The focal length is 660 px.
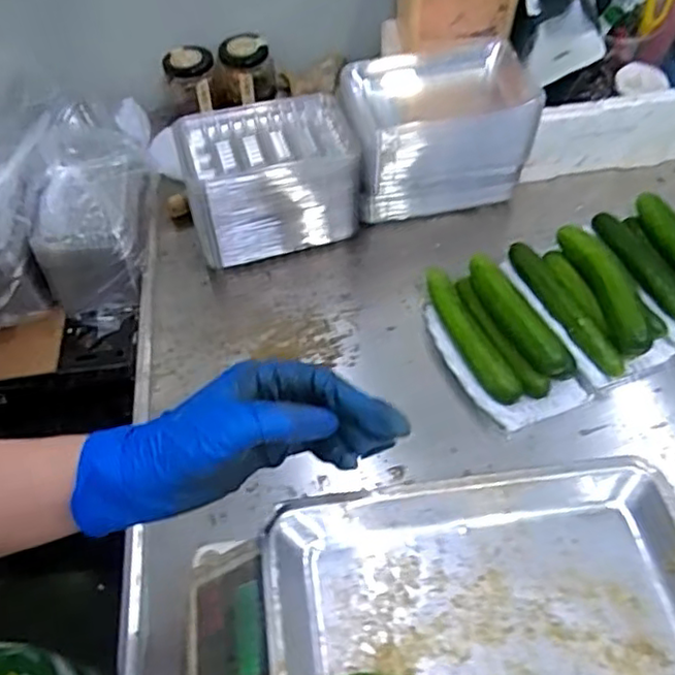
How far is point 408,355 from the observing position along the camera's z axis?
683 millimetres

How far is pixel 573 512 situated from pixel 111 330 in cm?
58.8

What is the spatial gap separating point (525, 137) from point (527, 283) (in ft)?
0.551

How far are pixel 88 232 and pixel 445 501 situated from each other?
0.505 m

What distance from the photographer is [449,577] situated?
387 millimetres

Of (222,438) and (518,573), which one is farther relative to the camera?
(518,573)

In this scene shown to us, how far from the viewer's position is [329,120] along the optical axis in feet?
2.398

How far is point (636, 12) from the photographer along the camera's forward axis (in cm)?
83.0

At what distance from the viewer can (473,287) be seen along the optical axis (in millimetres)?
679

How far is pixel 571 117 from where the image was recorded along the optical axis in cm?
77.7

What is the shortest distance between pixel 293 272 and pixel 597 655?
513 mm

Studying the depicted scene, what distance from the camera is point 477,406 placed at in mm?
629

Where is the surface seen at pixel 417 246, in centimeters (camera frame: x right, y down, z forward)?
(9.3, -10.9, 79.1)

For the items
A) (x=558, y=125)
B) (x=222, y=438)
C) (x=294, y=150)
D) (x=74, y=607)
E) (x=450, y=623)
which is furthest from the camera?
(x=74, y=607)

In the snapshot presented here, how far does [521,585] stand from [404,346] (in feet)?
1.103

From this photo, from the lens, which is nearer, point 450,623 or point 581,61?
point 450,623

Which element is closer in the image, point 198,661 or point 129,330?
point 198,661

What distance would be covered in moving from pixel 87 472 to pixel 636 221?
0.634 m

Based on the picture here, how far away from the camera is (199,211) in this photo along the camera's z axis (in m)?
0.696

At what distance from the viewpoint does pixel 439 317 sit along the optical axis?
68.3 cm

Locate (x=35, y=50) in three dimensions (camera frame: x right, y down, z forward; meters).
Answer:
(-0.466, -0.443, 0.996)

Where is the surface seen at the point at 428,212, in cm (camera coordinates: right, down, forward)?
(10.8, -15.1, 80.3)

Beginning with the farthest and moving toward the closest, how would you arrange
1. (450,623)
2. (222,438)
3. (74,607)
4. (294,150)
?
(74,607) → (294,150) → (450,623) → (222,438)
